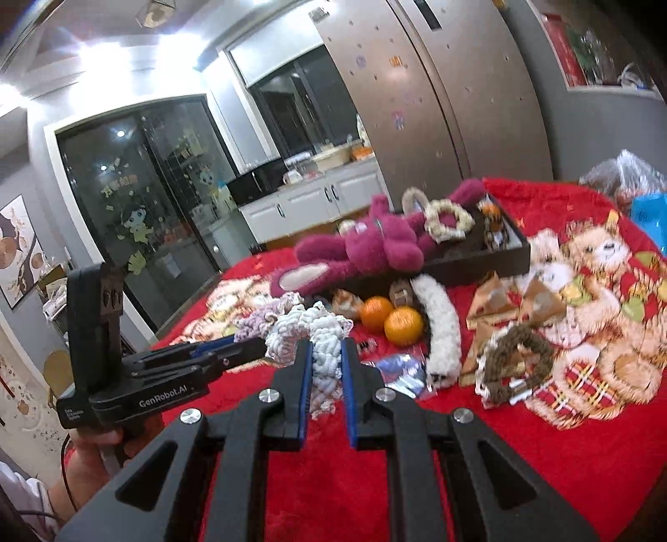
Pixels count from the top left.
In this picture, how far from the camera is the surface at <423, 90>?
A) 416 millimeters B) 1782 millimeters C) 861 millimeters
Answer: C
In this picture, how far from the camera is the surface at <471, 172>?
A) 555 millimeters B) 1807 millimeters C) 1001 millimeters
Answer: C
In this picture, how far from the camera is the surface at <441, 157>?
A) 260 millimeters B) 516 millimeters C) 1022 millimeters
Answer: C
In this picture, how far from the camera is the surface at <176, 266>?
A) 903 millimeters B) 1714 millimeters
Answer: B
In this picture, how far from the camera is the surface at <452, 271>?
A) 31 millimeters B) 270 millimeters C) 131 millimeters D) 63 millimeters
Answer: B
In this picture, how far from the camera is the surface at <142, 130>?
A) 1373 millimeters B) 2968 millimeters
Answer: A
